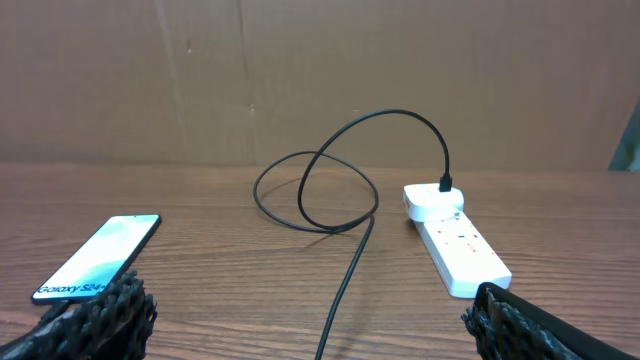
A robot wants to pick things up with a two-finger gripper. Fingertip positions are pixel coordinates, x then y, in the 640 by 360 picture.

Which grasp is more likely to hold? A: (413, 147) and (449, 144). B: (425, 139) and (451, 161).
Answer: B

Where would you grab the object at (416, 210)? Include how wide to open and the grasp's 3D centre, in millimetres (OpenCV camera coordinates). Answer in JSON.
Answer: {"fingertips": [[406, 170], [474, 164]], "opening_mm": 89, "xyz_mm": [150, -13, 394]}

